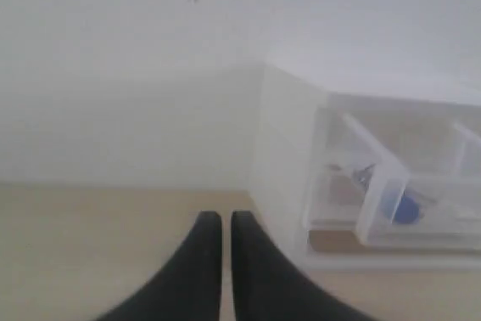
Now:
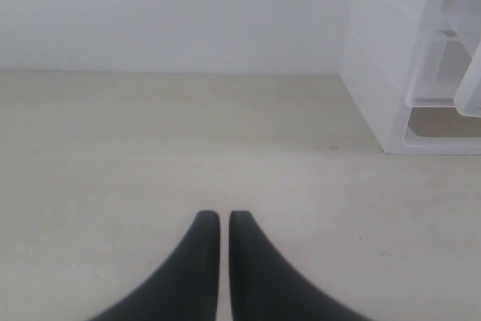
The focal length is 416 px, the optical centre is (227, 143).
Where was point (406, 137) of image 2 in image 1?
[308, 255]
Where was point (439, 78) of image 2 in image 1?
[329, 204]
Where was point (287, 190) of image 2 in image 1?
hidden
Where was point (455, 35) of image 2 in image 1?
[339, 169]
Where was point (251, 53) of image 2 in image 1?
[167, 168]
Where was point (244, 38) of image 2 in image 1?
[161, 154]
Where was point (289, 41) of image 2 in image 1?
[203, 158]
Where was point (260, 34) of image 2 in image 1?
[175, 151]
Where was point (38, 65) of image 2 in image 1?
out of view
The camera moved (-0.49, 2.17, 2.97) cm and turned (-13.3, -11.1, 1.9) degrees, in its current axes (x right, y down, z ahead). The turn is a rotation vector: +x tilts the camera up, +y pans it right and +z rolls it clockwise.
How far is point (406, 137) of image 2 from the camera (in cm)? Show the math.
Same point in image 1: (308, 255)
Lens distortion: small
Without the rotation = (308, 255) rotated by (13.3, 11.1, -1.9) degrees = (394, 155)
Disparity in y = 155 - 137 = 18 px
Pixels from centre = 155 - 143 = 12 px
Depth = (focal length * move down - pixels from centre * move ahead) / disparity = (416 * 2.17 - 12 * 2.97) / 18 = (902.72 - 35.64) / 18 = 867.08 / 18 = 48.2 cm
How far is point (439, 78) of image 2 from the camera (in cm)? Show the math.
Same point in image 1: (329, 204)
Lens distortion: small
Without the rotation = (329, 204) rotated by (13.3, 11.1, -1.9) degrees = (420, 102)
Disparity in y = 102 - 78 = 24 px
Pixels from centre = 102 - 143 = -41 px
Depth = (focal length * move down - pixels from centre * move ahead) / disparity = (416 * 2.17 - (-41) * 2.97) / 24 = (902.72 - (-121.77)) / 24 = 1024.49 / 24 = 42.7 cm
